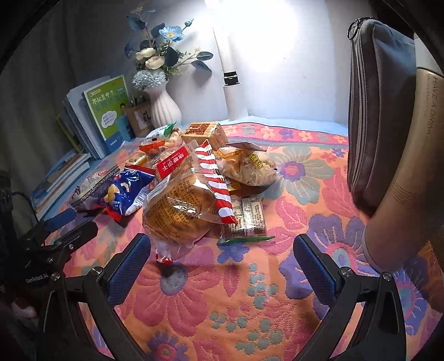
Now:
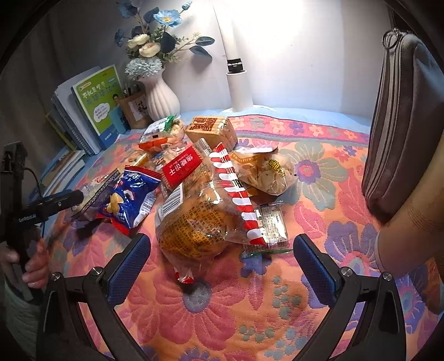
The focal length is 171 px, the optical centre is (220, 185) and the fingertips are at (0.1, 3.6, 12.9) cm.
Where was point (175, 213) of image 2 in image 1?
[159, 195]
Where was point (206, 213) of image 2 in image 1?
[184, 193]
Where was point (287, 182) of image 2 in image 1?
[265, 174]
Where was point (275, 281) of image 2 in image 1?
[252, 269]
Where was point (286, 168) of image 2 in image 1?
[267, 163]
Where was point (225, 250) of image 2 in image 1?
[205, 236]
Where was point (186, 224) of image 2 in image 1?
[166, 202]
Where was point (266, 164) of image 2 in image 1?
[246, 158]
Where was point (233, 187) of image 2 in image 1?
[212, 174]
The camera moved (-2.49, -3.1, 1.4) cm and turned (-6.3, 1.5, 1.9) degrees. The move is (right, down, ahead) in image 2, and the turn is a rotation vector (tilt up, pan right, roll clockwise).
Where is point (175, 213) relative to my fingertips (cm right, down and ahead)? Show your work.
In image 1: (159, 195)
Lens distortion: small
With the camera's turn undone = (159, 195) rotated by (6.3, -1.5, -1.9) degrees = (154, 178)
Shift in y = 178 - 213 = -35 px
Pixels from centre = 178 - 185 = -7 px
Depth = (focal length * move down - pixels from centre * move ahead) / shift = (171 * (-3.1) - (-7) * 1.4) / (-35) = (-530.1 - (-9.8)) / (-35) = -520.3 / (-35) = 14.9 cm
Right of the camera ~ -4.1 cm
Down from the camera ~ 2.5 cm
Offset = (right, down, depth) - fingertips = (-4.1, 2.5, 14.9) - (0.1, 3.6, 12.9) = (-4.2, -1.1, 2.0) cm
Between the fingers? no
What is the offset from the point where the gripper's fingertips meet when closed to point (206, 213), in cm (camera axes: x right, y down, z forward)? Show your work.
In image 1: (184, 193)
Lens distortion: small
With the camera's turn undone = (184, 193) rotated by (6.3, -1.5, -1.9) degrees = (179, 175)
Shift in y = 175 - 213 = -38 px
Pixels from centre = 175 - 185 = -10 px
Depth = (focal length * move down - pixels from centre * move ahead) / shift = (171 * (-3.1) - (-10) * 1.4) / (-38) = (-530.1 - (-14)) / (-38) = -516.1 / (-38) = 13.6 cm
Right of the camera = (x - centre x) * depth / focal length = (206 - 220) * 13.6 / 171 = -1.1 cm
Down from the camera = (y - centre y) * depth / focal length = (213 - 185) * 13.6 / 171 = 2.2 cm
Offset = (right, down, depth) - fingertips = (-1.1, 2.2, 13.6) - (0.1, 3.6, 12.9) = (-1.2, -1.4, 0.7) cm
Between the fingers? maybe
